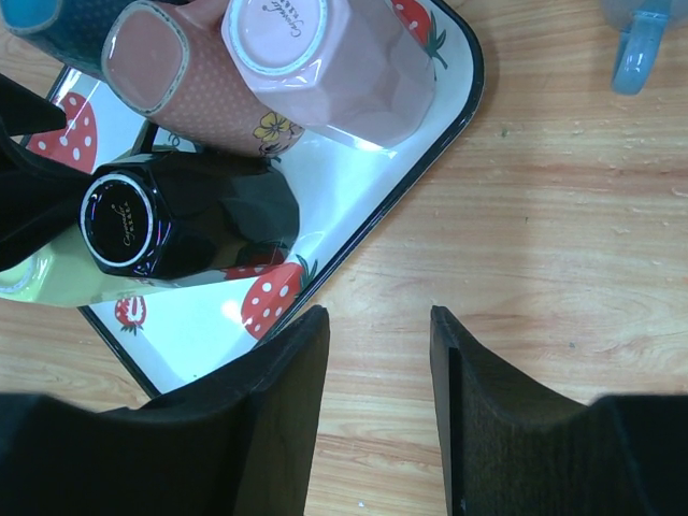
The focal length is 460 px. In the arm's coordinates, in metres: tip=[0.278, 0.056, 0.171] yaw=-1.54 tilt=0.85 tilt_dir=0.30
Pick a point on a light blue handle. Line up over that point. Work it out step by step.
Light blue handle: pixel (640, 38)
Where the gripper would land: (458, 272)
Offset right in the image ≈ 0.089 m
Offset up in the image ≈ 0.109 m
Image right, in the arm's axes = (cos(yaw), sin(yaw)) = (cos(-1.54), sin(-1.54)) = (0.031, -1.000)
Image up, in the arm's axes = (-sin(yaw), cos(yaw)) = (1.000, 0.031)
Move = offset right × image right + offset up × image up = 0.089 × (0.031, -1.000) + 0.109 × (1.000, 0.031) = (0.112, -0.086) m
Goal = tip + move = (0.278, 0.056) + (0.112, -0.086) = (0.390, -0.030) m
Distance to move = √(0.112² + (-0.086)²) = 0.141 m
Lined up before the move (within 0.02 m)? 0.141 ≥ 0.02, so no
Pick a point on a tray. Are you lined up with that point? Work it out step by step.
Tray: pixel (181, 330)
Where the gripper would land: (458, 272)
Offset right in the image ≈ -0.219 m
Offset up in the image ≈ -0.053 m
Image right, in the arm's axes = (cos(yaw), sin(yaw)) = (cos(-1.54), sin(-1.54)) = (0.031, -1.000)
Image up, in the arm's axes = (-sin(yaw), cos(yaw)) = (1.000, 0.031)
Move = offset right × image right + offset up × image up = -0.219 × (0.031, -1.000) + (-0.053) × (1.000, 0.031) = (-0.060, 0.217) m
Goal = tip + move = (0.278, 0.056) + (-0.060, 0.217) = (0.218, 0.273) m
Distance to move = √((-0.060)² + 0.217²) = 0.225 m
Lined up (within 0.02 m)? 0.225 ≥ 0.02, so no
